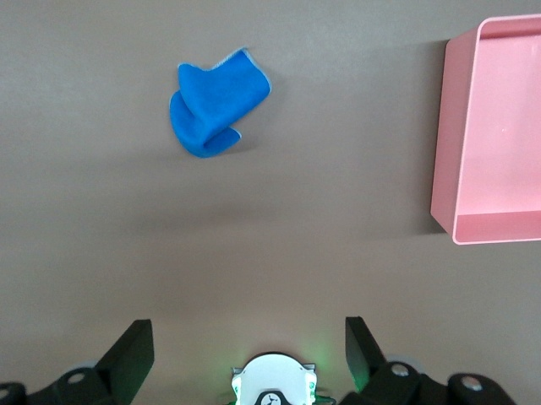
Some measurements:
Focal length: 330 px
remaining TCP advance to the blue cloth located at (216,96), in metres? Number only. 0.357
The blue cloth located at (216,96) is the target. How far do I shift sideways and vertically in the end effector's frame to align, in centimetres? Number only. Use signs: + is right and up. -7.0, 18.3
